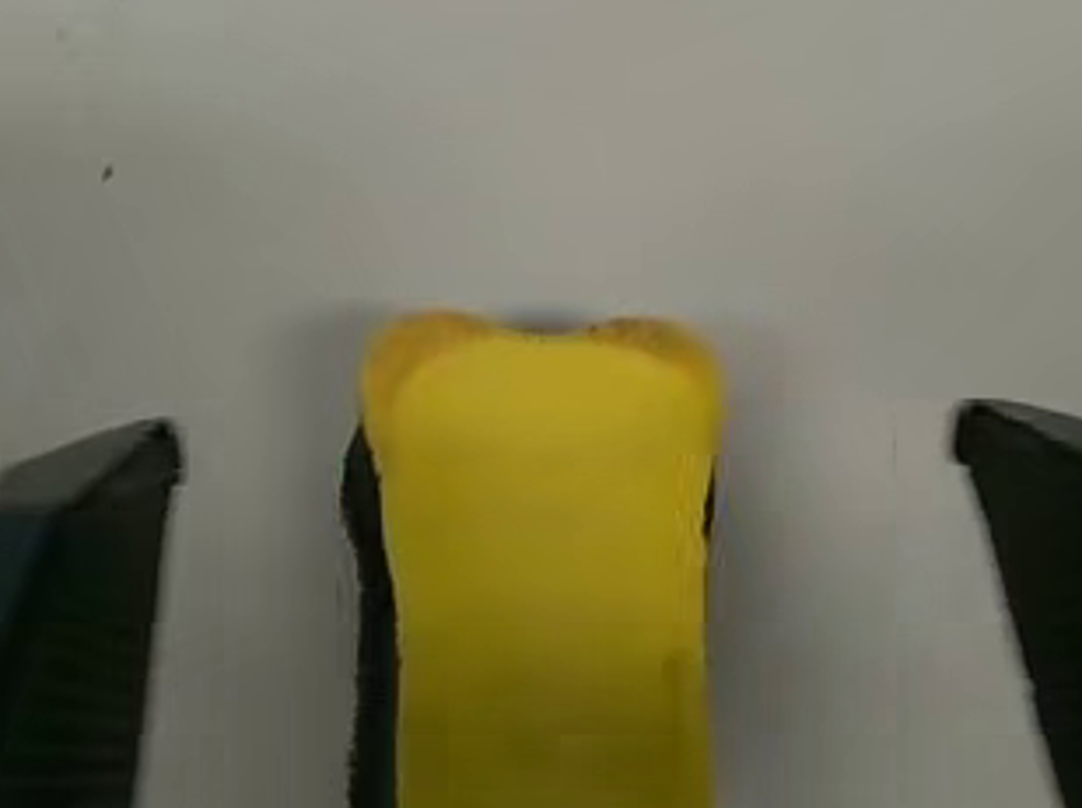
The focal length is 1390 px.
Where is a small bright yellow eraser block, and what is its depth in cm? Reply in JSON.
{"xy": [537, 729], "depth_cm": 12.4}
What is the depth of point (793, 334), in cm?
16.0
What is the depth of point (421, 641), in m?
0.127
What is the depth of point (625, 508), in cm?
13.3
